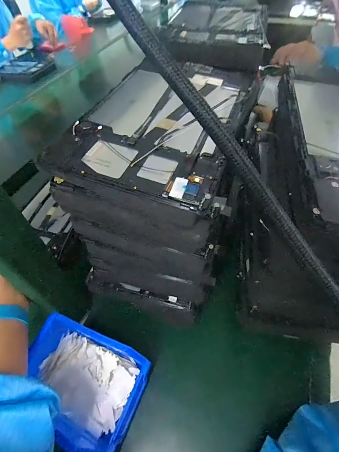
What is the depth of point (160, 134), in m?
0.257
